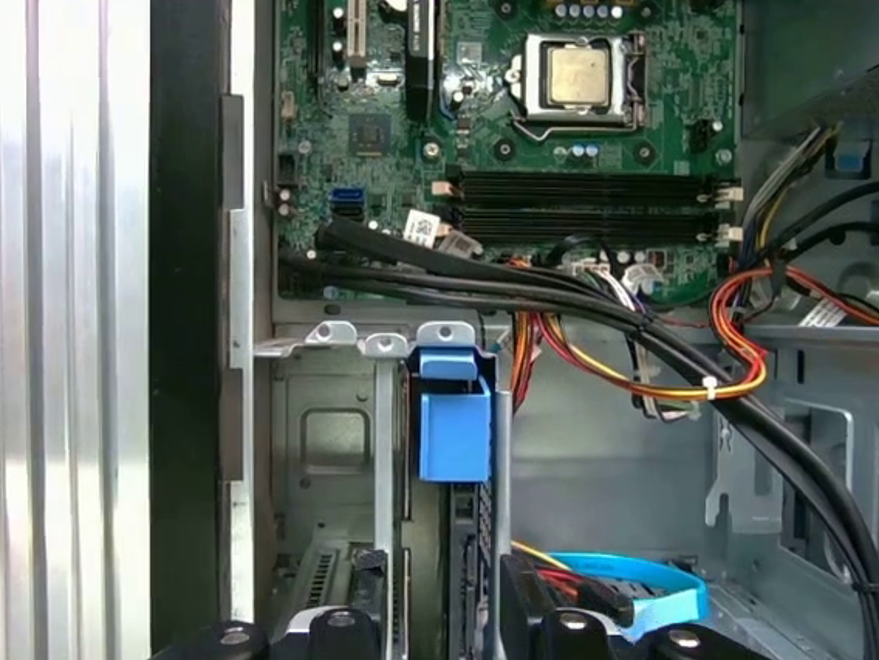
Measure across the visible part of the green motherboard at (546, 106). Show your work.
Real span ≈ 24.5 cm
Endpoints: (279, 106), (735, 106)
Span in the image = 735 - 279 = 456 px
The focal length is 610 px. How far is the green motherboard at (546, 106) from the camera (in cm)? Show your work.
Distance = focal length × real span / span in the image = 610 × 24.5 / 456 = 32.8 cm
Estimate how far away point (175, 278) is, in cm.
16.4
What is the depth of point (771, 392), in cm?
29.5
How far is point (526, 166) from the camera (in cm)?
32.4
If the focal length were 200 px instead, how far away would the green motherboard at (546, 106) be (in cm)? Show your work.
Distance = focal length × real span / span in the image = 200 × 24.5 / 456 = 10.7 cm
